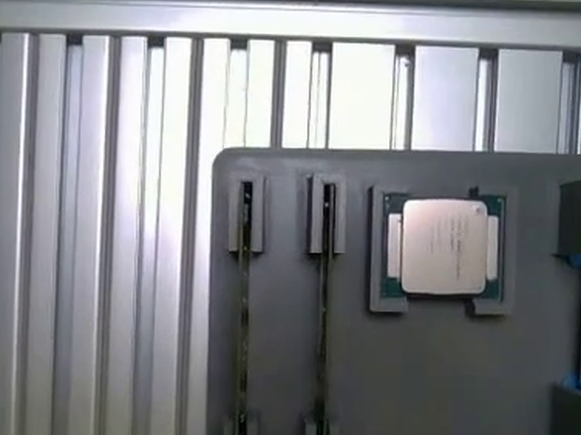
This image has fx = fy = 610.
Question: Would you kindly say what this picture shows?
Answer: It shows a silver computer processor and two thin upright boards held in a dark grey fixture on a ribbed metal surface.

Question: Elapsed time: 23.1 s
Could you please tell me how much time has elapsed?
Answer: 23.1 s

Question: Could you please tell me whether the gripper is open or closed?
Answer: No gripper is visible.

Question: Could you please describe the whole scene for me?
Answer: A dark grey plate with rounded corners rests on a silver, grooved metal surface. Two thin boards stand on edge in slotted holders on the plate, and a square processor sits in a holder to their right. Part of a dark object with blue details is visible at the right edge.

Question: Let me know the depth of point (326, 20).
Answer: 0.306 m

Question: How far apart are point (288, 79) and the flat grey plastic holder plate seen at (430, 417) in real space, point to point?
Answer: 0.174 m

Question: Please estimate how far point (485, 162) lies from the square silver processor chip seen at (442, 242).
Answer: 0.047 m

